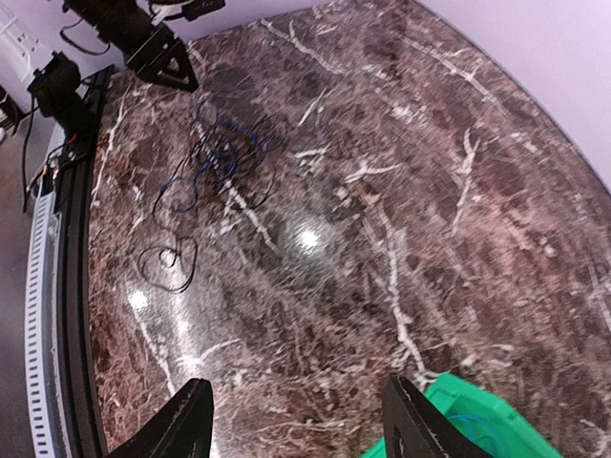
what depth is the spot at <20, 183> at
46.4 cm or so.

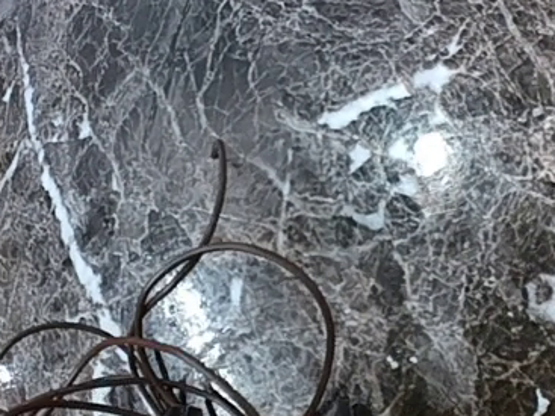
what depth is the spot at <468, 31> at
13.0 cm or so.

